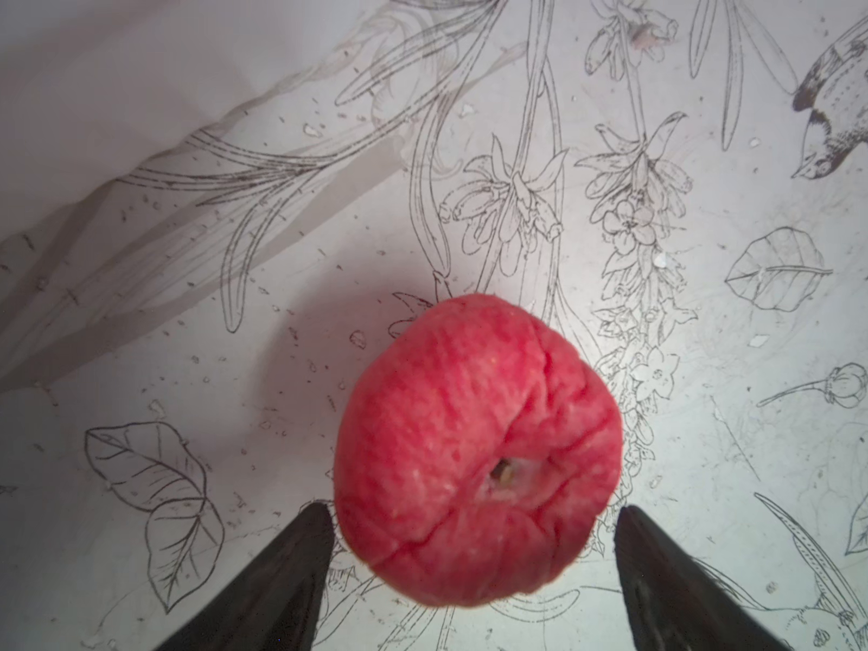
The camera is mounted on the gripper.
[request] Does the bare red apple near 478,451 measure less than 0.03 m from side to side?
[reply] Nope.
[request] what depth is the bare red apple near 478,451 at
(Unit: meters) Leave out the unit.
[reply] 0.075
